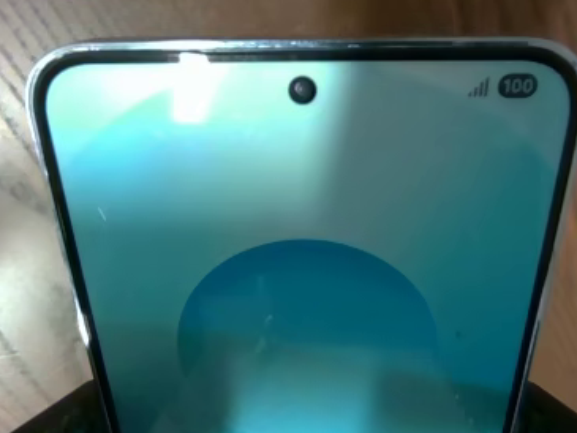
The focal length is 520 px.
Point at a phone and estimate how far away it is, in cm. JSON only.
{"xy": [309, 185], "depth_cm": 7.1}
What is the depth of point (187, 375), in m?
0.086
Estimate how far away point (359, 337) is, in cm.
8.1
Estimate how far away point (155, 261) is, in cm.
7.8
